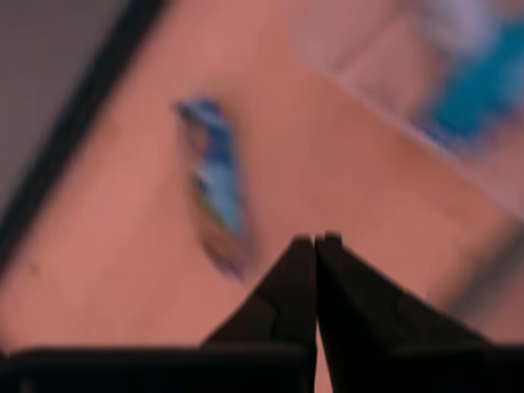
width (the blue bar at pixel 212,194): 0.039 meters
